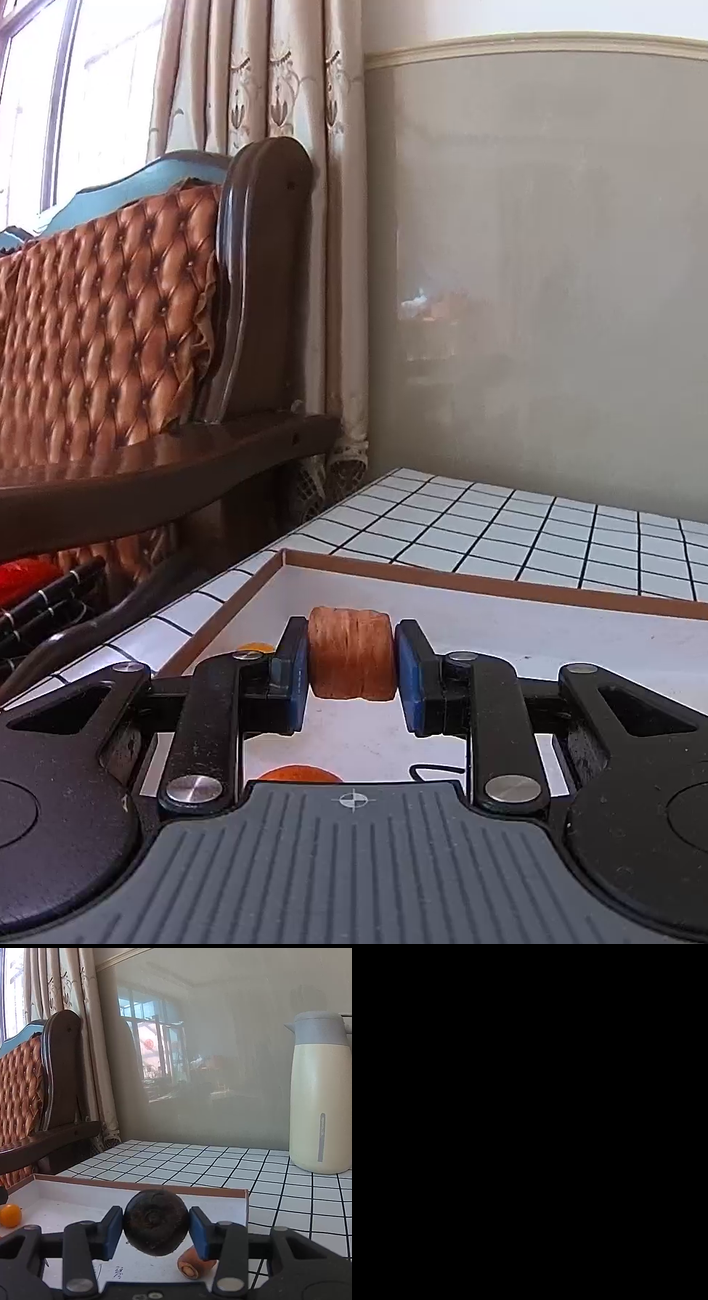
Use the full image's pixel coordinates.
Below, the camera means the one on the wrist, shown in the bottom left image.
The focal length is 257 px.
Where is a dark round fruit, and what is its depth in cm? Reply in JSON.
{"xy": [156, 1222], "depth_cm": 12.7}
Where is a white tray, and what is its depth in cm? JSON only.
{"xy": [80, 1193], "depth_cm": 36.3}
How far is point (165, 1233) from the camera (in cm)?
12.5
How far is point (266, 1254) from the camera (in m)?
0.08
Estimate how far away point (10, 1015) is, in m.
1.18
